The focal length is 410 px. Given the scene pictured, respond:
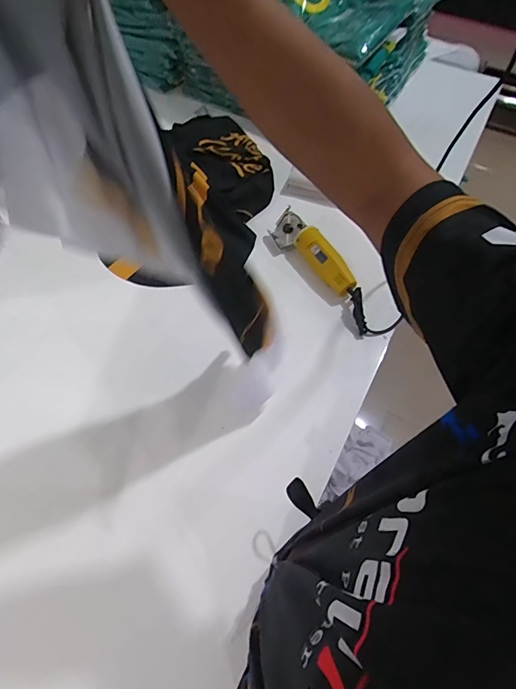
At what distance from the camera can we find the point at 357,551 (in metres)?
0.314

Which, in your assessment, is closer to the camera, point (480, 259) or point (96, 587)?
point (480, 259)

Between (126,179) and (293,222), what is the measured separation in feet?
1.878

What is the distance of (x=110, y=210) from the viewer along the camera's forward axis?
429 millimetres

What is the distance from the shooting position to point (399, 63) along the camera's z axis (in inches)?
45.86

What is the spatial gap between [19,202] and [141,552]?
1.667ft

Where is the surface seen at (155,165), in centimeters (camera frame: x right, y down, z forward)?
(-9.8, -17.2, 39.6)

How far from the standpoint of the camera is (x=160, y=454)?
727mm

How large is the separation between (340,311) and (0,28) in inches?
26.74

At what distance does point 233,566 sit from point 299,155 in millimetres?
582

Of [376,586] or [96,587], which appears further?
[96,587]

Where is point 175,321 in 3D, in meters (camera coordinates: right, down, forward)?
(-0.160, -0.044, 0.802)

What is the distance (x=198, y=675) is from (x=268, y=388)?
42.6cm

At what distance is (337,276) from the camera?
0.855m

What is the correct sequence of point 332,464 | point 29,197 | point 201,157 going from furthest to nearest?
point 201,157
point 332,464
point 29,197

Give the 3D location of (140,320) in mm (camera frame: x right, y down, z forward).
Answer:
(-233, -48, 814)

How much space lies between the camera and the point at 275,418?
0.717 metres

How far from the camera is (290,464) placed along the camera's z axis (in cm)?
69.1

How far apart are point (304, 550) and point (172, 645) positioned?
330 millimetres

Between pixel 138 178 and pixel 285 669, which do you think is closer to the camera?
pixel 285 669

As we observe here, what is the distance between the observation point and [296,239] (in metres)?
0.918

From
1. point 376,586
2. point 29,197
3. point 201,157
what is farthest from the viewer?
point 201,157

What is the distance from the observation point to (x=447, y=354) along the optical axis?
0.306m
